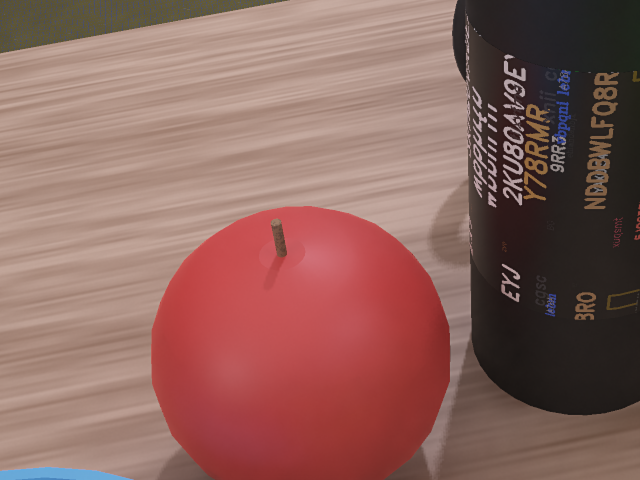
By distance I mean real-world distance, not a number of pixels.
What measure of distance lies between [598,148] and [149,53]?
28.0 centimetres

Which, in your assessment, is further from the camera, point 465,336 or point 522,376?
point 465,336

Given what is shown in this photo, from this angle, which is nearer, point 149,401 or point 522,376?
point 522,376

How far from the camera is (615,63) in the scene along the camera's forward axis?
20.6 centimetres

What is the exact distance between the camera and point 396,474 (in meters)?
0.277

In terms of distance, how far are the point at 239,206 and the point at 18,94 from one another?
0.137m

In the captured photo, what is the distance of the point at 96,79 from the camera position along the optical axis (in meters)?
0.444

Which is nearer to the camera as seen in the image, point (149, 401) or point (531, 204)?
point (531, 204)

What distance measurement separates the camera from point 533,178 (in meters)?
0.233

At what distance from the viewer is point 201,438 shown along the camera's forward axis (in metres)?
0.240

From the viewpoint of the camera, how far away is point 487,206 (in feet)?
0.831

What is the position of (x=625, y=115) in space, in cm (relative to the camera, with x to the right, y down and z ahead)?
(6.5, -2.6, 21.4)

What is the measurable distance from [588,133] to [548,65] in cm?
1.9

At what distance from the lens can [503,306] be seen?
0.886 ft

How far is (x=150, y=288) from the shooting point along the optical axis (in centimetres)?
34.3

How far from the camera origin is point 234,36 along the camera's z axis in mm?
457

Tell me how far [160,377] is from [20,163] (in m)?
0.188

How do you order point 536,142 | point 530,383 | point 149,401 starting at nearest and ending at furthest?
point 536,142 → point 530,383 → point 149,401

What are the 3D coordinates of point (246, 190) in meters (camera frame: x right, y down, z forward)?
(-0.027, -0.018, 0.375)

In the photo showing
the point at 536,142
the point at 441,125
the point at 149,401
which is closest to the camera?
the point at 536,142

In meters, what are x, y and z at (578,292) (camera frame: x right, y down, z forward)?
(0.065, 0.013, 0.251)

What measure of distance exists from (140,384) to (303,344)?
3.97 inches

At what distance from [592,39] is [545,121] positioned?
24 mm
